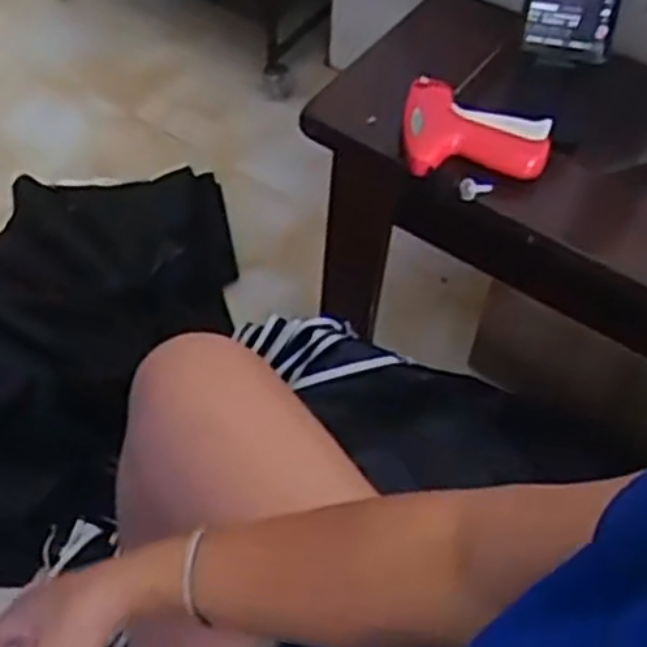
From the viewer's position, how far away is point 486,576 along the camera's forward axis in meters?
0.436

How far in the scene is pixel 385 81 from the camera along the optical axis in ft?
2.585

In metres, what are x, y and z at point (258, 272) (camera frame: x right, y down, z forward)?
(-0.093, -0.071, 1.268)

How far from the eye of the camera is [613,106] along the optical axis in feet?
2.700

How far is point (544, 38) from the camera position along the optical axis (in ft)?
2.393

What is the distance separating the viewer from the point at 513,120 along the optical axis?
748 millimetres

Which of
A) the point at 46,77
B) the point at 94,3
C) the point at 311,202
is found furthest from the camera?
the point at 94,3

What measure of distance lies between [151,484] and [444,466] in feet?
1.276

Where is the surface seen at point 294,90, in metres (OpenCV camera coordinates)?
(-0.049, -0.383, 1.494)

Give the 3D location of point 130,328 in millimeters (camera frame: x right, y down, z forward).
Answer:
(-242, 7, 1103)

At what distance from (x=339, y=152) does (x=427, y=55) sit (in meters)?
0.115

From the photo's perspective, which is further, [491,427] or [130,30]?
[130,30]

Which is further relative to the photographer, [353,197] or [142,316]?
[142,316]

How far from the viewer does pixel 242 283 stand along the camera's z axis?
4.154ft

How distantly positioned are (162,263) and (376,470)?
42.8cm

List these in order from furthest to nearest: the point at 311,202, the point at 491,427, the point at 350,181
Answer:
the point at 311,202, the point at 491,427, the point at 350,181

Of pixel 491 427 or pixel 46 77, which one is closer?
pixel 491 427

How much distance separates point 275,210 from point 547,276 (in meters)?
0.640

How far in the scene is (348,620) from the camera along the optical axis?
475mm

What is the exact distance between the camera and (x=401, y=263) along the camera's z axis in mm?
1245

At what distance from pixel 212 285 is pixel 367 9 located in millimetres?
571

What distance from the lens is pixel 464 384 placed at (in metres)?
0.981

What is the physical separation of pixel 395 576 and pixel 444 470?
0.491 meters
